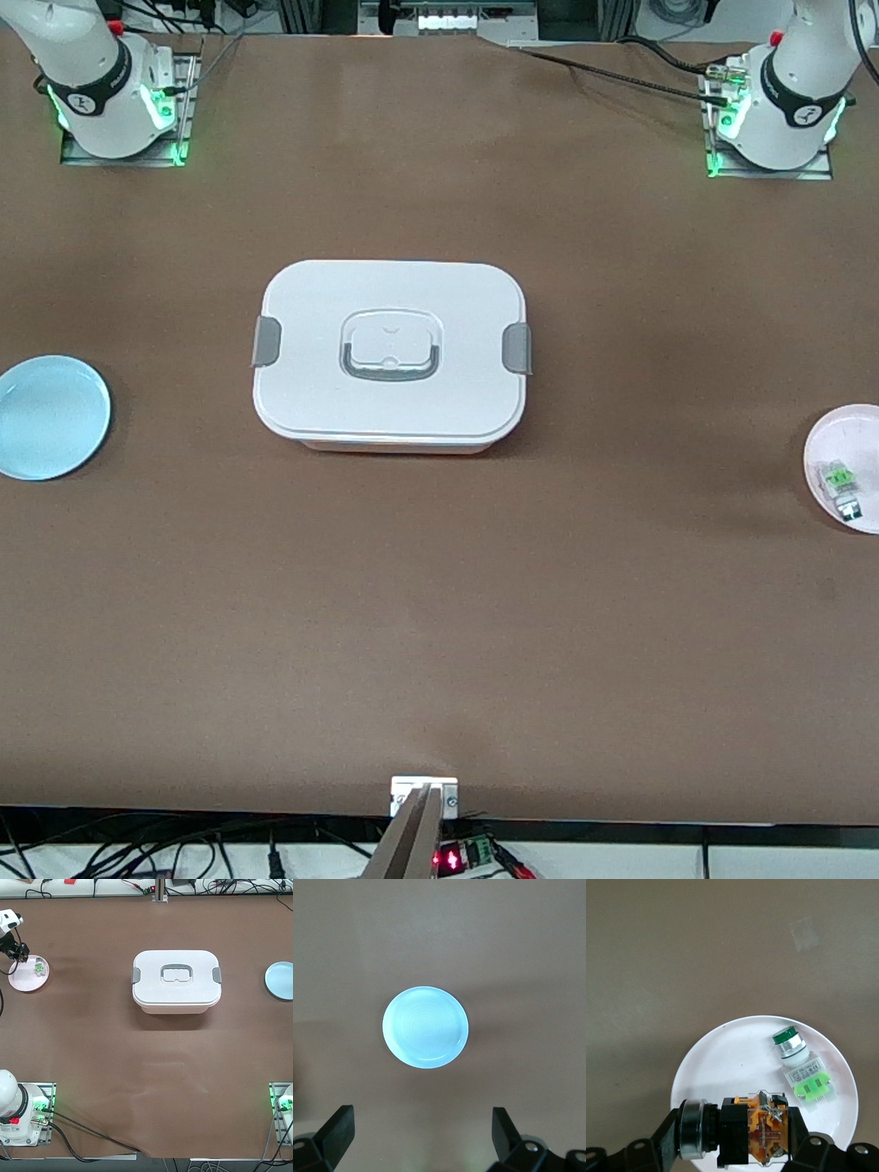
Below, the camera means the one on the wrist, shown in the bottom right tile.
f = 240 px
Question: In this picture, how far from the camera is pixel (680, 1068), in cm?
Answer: 23.7

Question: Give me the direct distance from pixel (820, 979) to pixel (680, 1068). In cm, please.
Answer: 16.5

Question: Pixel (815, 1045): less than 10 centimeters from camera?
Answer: No

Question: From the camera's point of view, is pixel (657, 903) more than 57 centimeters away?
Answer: No

